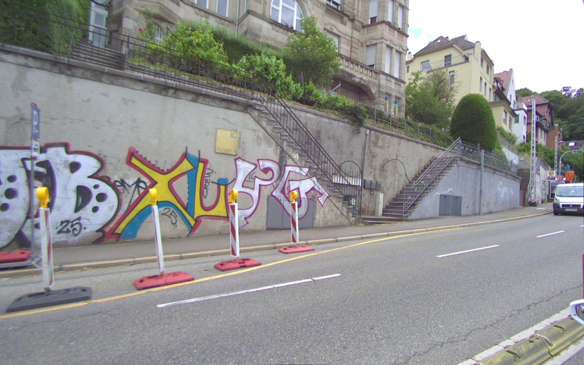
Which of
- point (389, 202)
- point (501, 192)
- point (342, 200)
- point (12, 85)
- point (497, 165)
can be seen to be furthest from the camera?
point (497, 165)

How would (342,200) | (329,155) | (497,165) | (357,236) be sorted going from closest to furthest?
1. (357,236)
2. (342,200)
3. (329,155)
4. (497,165)

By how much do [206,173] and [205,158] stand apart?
443 millimetres

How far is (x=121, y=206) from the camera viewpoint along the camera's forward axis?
786 cm

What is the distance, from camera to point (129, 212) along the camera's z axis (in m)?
7.95

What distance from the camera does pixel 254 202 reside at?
32.3 feet

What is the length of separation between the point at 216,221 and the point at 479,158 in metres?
16.8

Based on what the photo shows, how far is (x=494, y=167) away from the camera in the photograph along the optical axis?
20.4 meters

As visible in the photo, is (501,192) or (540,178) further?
(540,178)

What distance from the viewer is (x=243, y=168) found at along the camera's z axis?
9643mm

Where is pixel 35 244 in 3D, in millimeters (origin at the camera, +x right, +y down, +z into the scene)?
(-5992, 1335, 6924)

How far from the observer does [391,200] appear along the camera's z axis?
15753mm

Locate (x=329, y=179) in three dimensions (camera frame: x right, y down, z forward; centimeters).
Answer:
(139, -19, 1170)

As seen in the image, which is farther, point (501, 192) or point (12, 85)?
point (501, 192)

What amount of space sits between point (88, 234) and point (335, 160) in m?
9.59

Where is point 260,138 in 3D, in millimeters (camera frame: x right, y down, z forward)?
(-1129, -1461, 9930)

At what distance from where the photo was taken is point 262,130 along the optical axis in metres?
9.94

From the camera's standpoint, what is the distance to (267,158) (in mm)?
10063

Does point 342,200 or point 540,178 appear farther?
point 540,178

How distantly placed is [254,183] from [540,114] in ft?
285

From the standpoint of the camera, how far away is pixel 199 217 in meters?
8.91

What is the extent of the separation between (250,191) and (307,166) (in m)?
2.40

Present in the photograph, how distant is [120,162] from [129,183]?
0.58 metres
